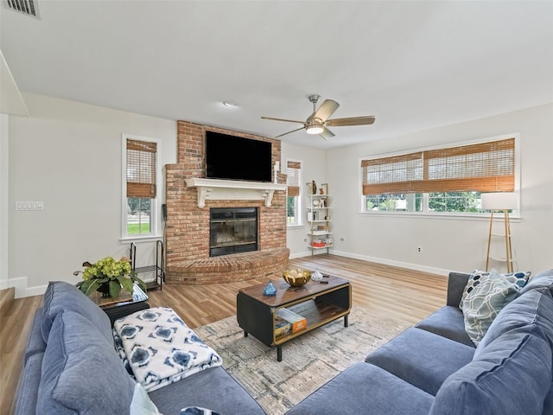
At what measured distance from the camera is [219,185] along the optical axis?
4676 mm

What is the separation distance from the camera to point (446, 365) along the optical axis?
1.45 metres

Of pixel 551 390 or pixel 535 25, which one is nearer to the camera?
pixel 551 390

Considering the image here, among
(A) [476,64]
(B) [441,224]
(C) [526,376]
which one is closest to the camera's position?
(C) [526,376]

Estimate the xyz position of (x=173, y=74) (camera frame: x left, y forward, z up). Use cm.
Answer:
(112, 290, 144)

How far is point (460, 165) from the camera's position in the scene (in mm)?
4531

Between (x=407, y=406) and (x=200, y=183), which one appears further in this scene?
(x=200, y=183)

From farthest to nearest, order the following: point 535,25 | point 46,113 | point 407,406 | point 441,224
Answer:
1. point 441,224
2. point 46,113
3. point 535,25
4. point 407,406

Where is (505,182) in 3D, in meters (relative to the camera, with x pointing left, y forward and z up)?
(-3.50, 4.08, 0.38)

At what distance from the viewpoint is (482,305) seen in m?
1.75

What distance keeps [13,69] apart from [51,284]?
104 inches

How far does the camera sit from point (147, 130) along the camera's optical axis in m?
4.29

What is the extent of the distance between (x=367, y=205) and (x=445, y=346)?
4648 mm

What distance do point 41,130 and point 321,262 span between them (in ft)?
16.9

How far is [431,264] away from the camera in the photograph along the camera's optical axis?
4.90m

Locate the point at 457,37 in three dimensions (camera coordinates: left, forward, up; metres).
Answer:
(-1.51, 2.23, 1.42)

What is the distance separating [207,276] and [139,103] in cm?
276

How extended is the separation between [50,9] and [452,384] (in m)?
3.16

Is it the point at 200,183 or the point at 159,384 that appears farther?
the point at 200,183

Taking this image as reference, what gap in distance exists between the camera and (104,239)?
394 cm

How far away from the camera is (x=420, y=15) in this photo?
199cm

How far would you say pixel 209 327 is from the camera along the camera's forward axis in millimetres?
2783

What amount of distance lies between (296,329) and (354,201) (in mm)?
4390
